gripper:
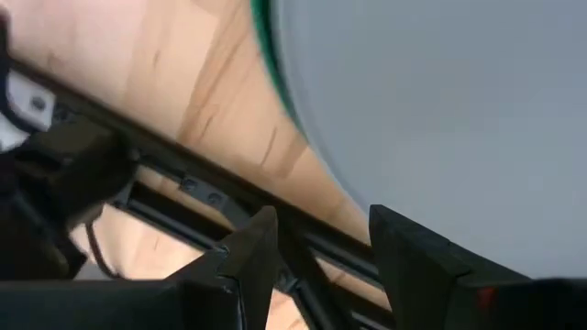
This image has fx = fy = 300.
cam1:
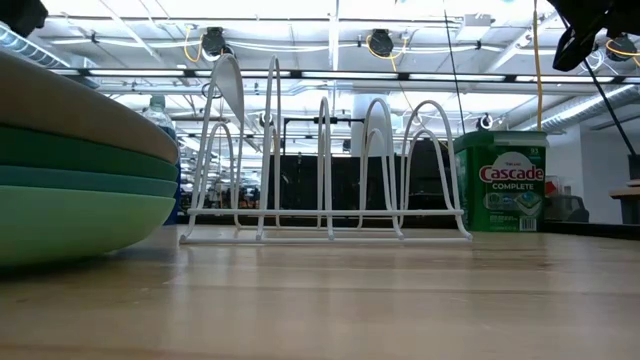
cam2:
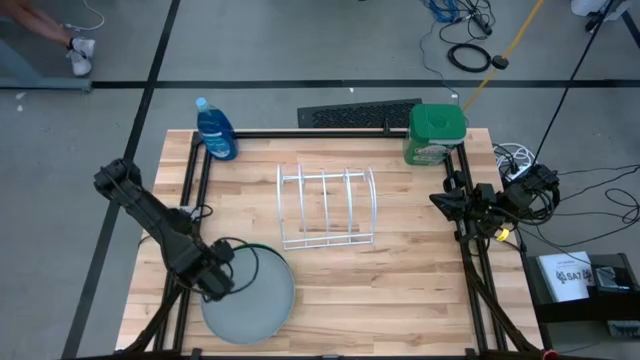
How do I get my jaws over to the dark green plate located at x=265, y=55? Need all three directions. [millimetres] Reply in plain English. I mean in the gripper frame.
You'd move 29 mm left, 58 mm up and 98 mm forward.
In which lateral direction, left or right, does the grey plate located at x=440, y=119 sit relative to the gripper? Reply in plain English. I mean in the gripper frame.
Right, I think.
